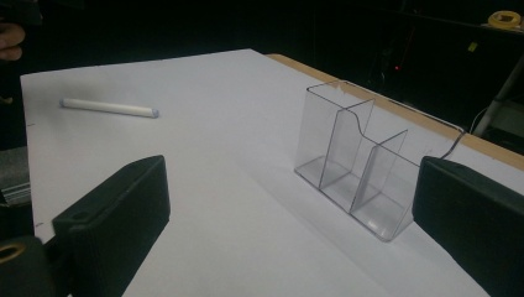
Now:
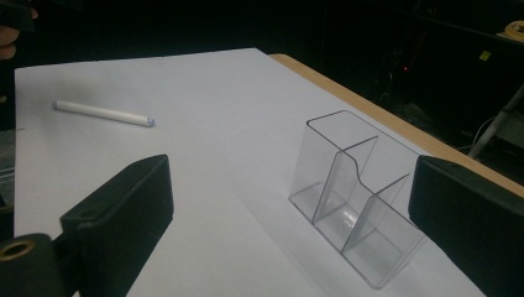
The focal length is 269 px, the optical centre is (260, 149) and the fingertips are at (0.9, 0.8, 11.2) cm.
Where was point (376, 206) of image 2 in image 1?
[380, 157]
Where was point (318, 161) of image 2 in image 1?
[318, 138]
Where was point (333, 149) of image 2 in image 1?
[334, 108]
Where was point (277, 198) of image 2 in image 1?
[283, 171]
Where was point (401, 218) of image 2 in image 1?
[407, 164]
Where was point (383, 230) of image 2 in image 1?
[388, 193]
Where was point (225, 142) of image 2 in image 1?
[228, 128]
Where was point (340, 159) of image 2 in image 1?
[341, 116]
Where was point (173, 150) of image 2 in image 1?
[178, 137]
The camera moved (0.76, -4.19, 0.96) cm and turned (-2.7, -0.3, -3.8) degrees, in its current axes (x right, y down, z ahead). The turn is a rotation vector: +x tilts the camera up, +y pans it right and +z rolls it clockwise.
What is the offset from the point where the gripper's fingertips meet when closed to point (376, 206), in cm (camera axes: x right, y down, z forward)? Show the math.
In image 1: (380, 157)
Lens distortion: small
Corrected for the turn = (380, 157) rotated by (2.7, 0.3, 3.8) degrees = (381, 152)
Disparity in y = 152 − 206 = -54 px
Pixels from centre = 152 − 149 = 3 px
Depth = (focal length × move down − pixels from centre × move ahead) ÷ disparity = (269 × (-4.19) − 3 × 0.96) ÷ (-54) = (-1127.11 − 2.88) ÷ (-54) = -1129.99 ÷ (-54) = 20.9 cm
Right of the camera = (x − centre x) × depth ÷ focal length = (376 − 260) × 20.9 ÷ 269 = 9.0 cm
Down from the camera = (y − centre y) × depth ÷ focal length = (206 − 149) × 20.9 ÷ 269 = 4.4 cm
From the fingertips = (right, down, depth) − fingertips = (9.0, 4.4, 20.9) − (0.9, 0.8, 11.2) = (8.1, 3.6, 9.7) cm
Between the fingers? no
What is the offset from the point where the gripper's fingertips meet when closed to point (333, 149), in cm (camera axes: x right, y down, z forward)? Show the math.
In image 1: (334, 108)
Lens distortion: small
Corrected for the turn = (334, 108) rotated by (2.7, 0.3, 3.8) degrees = (339, 100)
Disparity in y = 100 − 149 = -49 px
Pixels from centre = 100 − 149 = -49 px
Depth = (focal length × move down − pixels from centre × move ahead) ÷ disparity = (269 × (-4.19) − (-49) × 0.96) ÷ (-49) = (-1127.11 − (-47.04)) ÷ (-49) = -1080.07 ÷ (-49) = 22.0 cm
Right of the camera = (x − centre x) × depth ÷ focal length = (333 − 260) × 22.0 ÷ 269 = 6.0 cm
Down from the camera = (y − centre y) × depth ÷ focal length = (149 − 149) × 22.0 ÷ 269 = 0.0 cm
From the fingertips = (right, down, depth) − fingertips = (6.0, 0.0, 22.0) − (0.9, 0.8, 11.2) = (5.1, -0.8, 10.8) cm
Between the fingers? no
